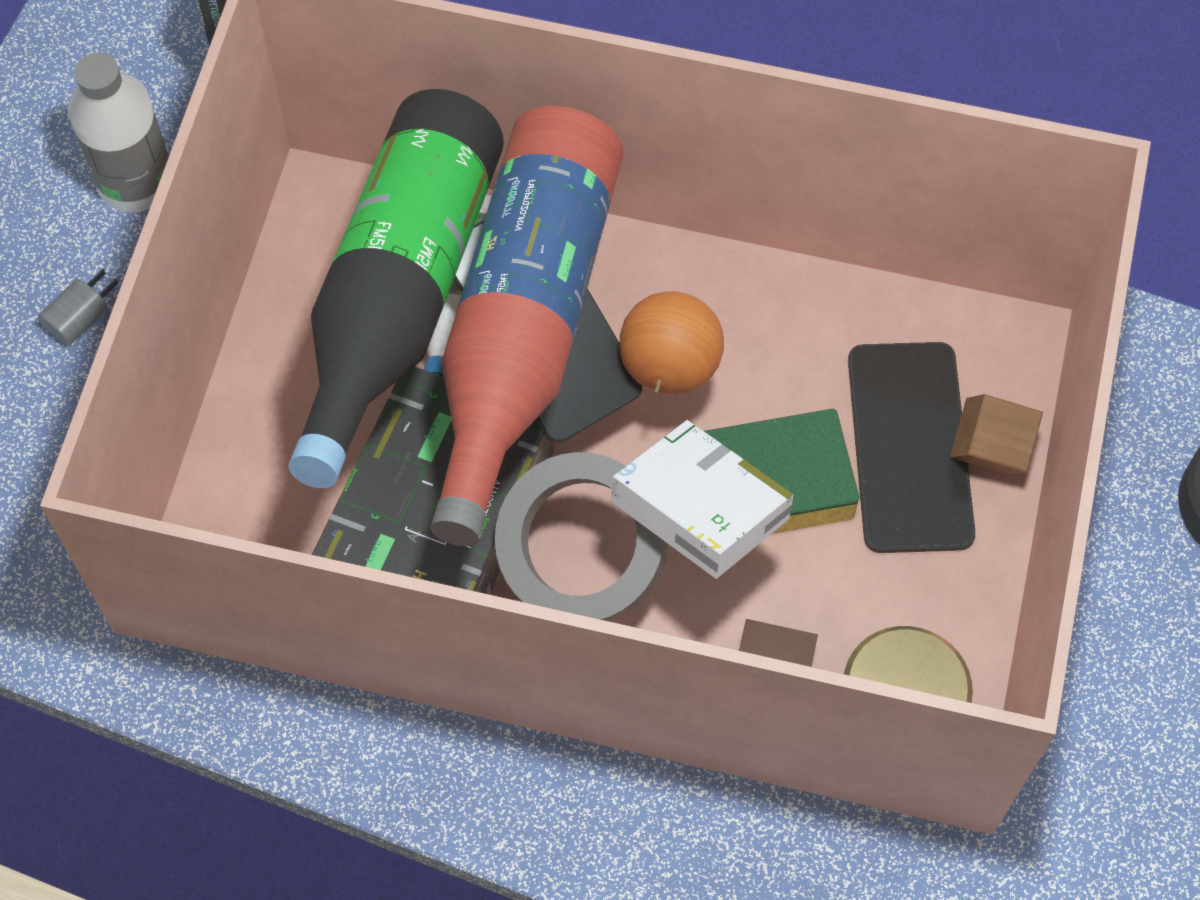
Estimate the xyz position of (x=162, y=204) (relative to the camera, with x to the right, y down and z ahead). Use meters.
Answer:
(-0.273, -0.153, 1.404)

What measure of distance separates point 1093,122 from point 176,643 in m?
1.29

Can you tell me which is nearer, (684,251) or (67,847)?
(684,251)

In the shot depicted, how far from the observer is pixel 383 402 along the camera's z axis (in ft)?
5.21

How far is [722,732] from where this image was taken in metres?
1.40

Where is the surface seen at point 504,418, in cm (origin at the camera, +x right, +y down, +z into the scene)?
(-5.8, -1.9, 137.4)

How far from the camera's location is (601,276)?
5.349 feet

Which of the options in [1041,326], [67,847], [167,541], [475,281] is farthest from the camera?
[67,847]

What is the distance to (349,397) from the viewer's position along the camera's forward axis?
1.36 meters

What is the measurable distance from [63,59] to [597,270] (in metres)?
0.45

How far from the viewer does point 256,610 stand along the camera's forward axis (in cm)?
140.3

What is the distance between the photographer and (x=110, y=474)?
1.42m

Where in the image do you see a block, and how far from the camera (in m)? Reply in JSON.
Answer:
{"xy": [996, 434], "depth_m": 1.522}

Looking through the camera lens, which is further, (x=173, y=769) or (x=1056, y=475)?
(x=173, y=769)

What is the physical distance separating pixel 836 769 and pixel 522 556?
0.24m

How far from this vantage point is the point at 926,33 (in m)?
2.44

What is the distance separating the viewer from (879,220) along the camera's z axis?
1.57 m

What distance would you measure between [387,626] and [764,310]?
40.8 centimetres

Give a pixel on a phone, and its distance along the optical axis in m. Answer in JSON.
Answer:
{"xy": [909, 448], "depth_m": 1.565}
